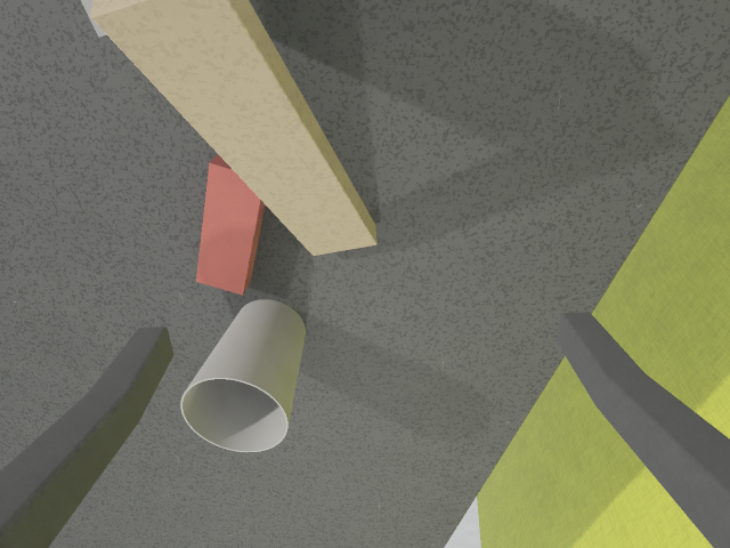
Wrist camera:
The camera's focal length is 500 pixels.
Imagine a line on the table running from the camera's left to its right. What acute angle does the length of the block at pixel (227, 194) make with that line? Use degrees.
74 degrees
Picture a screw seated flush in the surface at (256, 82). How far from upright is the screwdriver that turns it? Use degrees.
35 degrees
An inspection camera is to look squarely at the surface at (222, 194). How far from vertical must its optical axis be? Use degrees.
0 degrees
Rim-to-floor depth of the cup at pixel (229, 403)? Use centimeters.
9 centimeters
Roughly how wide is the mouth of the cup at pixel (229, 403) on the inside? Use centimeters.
7 centimeters
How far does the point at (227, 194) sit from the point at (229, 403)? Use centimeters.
16 centimeters
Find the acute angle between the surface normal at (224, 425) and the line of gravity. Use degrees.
85 degrees
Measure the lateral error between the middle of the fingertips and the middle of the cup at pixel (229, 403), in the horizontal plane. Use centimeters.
20 centimeters
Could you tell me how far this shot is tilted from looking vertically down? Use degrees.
34 degrees
